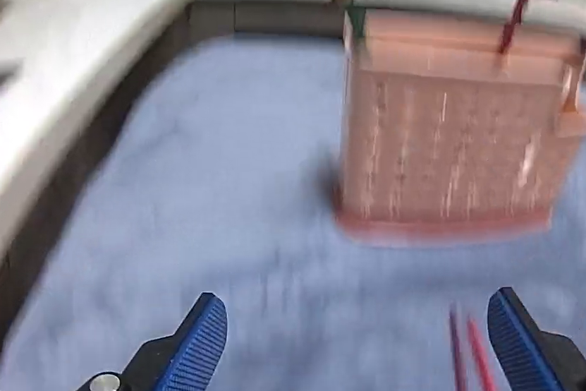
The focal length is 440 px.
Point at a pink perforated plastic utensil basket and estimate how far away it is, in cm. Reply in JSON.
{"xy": [460, 142], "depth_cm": 27.6}
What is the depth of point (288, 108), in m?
0.46
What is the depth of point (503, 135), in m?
0.28
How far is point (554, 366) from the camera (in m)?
0.08
